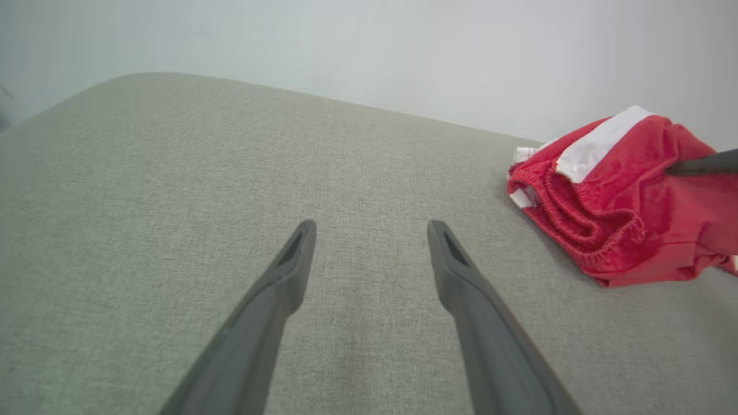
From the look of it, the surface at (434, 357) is 15.7 cm from the camera.
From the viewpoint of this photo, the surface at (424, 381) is 14.9 cm away.
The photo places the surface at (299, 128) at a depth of 30.3 cm.
